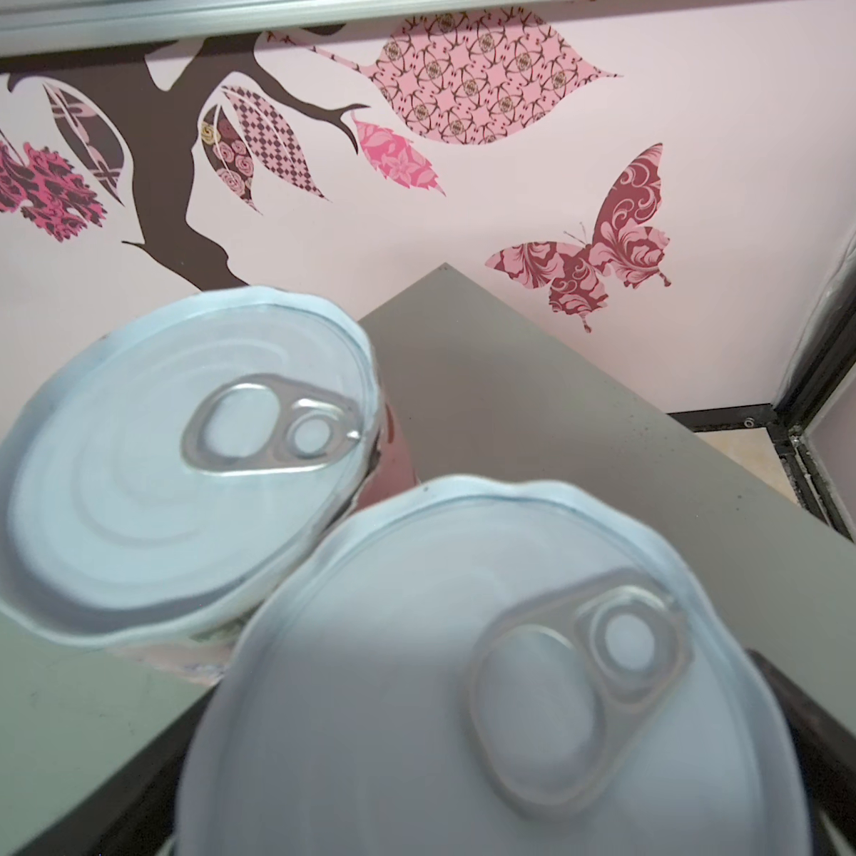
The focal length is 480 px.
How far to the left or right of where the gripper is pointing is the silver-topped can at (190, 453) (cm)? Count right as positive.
-5.7
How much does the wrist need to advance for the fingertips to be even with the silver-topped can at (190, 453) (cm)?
1.7
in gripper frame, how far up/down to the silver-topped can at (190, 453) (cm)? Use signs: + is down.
-3.9
